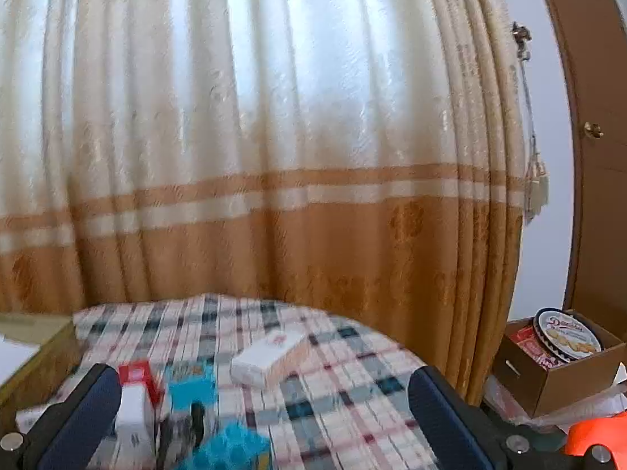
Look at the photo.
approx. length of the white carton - 8.8 cm
